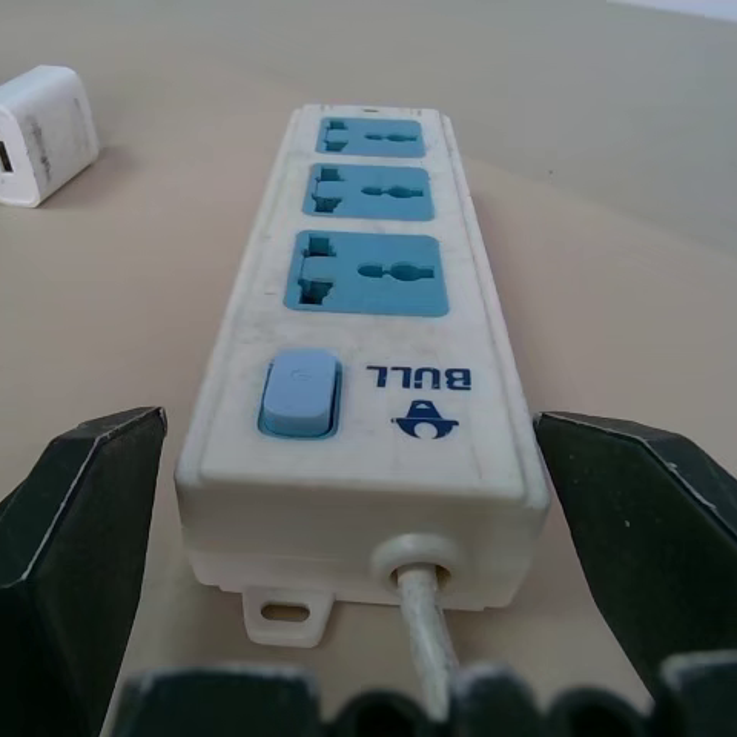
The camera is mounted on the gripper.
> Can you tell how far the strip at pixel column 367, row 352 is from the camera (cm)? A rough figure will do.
11
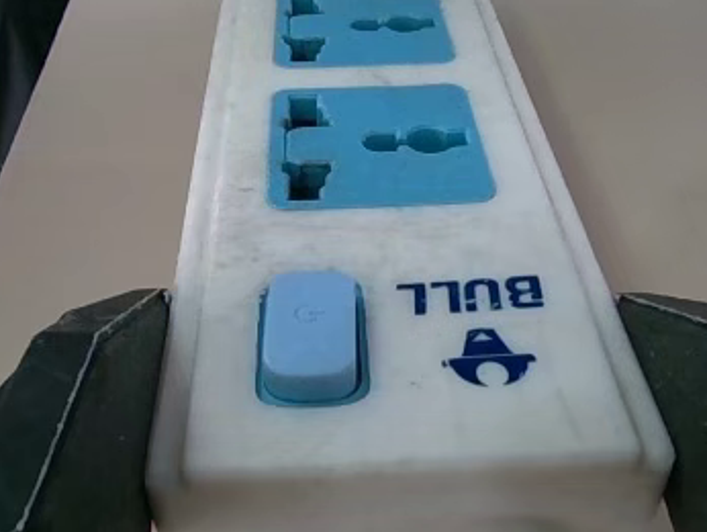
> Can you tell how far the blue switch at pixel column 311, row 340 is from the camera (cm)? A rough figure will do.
9
